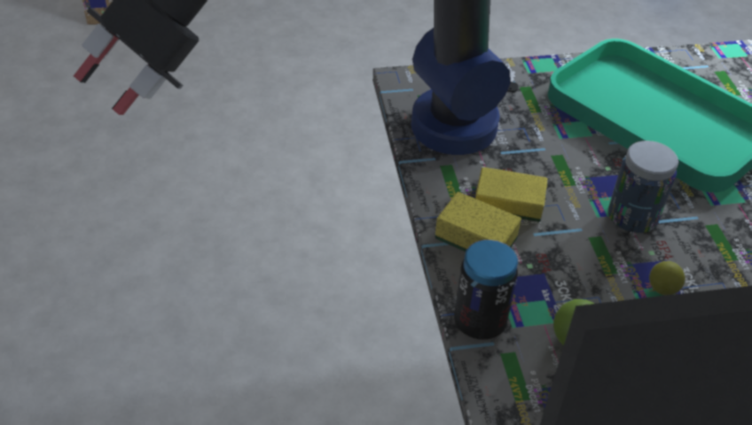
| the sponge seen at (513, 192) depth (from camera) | 3.9 ft |
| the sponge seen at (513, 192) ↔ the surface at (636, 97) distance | 1.1 ft |
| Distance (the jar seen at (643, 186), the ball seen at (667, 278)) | 0.4 ft |
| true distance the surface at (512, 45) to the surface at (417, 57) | 4.9 ft |
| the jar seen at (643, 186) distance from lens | 3.7 ft |
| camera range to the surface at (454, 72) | 3.9 ft |
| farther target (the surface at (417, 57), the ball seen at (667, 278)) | the surface at (417, 57) |
